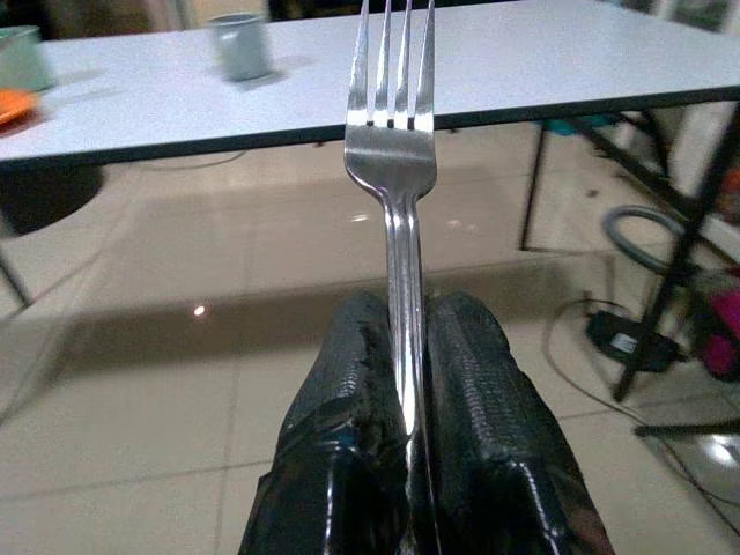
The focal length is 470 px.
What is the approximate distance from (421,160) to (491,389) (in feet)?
0.238

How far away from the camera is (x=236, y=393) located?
3.421 feet

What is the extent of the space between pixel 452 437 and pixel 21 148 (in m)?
0.626

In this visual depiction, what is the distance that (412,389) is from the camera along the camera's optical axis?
0.082m

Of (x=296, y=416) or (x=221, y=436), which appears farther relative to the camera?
(x=221, y=436)

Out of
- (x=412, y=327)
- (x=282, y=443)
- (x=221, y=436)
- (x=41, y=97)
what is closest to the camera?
(x=282, y=443)

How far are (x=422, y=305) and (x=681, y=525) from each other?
38.88 inches

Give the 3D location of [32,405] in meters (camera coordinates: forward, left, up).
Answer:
(1.040, 0.761, -0.289)

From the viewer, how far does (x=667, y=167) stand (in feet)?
2.603

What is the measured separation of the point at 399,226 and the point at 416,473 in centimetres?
5.5

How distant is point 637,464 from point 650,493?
0.053 meters

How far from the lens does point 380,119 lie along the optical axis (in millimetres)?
126

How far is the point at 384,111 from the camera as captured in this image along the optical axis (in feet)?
0.416

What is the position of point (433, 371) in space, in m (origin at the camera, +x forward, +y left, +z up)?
(0.077, -0.010, -0.016)

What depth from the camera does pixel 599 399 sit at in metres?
1.003

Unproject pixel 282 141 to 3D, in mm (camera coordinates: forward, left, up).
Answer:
(511, 99, 146)

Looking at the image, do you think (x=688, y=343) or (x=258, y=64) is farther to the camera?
(x=688, y=343)

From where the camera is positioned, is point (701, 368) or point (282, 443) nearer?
point (282, 443)

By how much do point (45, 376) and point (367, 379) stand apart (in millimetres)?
1314

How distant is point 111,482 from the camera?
0.899m

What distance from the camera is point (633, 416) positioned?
3.168ft

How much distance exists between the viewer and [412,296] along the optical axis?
9.4 cm

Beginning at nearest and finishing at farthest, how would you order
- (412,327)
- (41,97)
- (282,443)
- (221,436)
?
(282,443) < (412,327) < (41,97) < (221,436)
